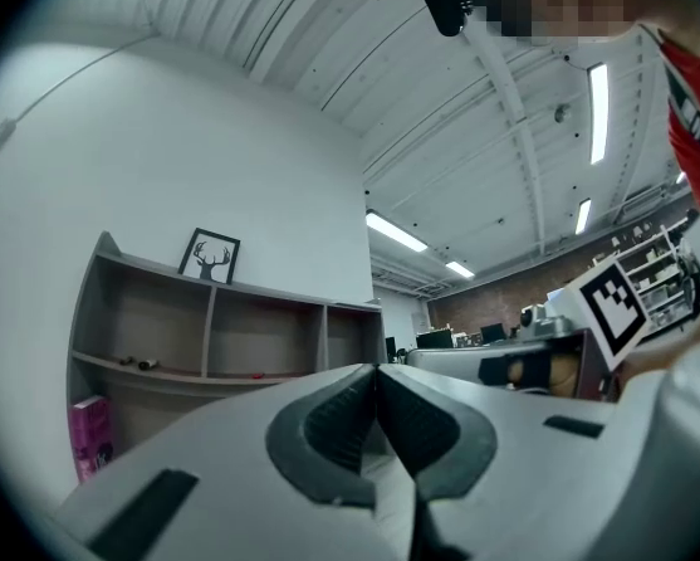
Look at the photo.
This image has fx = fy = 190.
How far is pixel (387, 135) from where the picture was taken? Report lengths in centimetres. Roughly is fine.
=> The camera is 146 centimetres from pixel (387, 135).
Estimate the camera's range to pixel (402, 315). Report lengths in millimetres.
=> I'd say 4596 millimetres.
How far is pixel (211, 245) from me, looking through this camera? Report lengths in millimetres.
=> About 530 millimetres from the camera.
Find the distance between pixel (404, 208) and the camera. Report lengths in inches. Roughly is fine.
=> It's roughly 94 inches from the lens.
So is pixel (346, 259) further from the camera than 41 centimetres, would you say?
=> Yes
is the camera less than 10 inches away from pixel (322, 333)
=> No
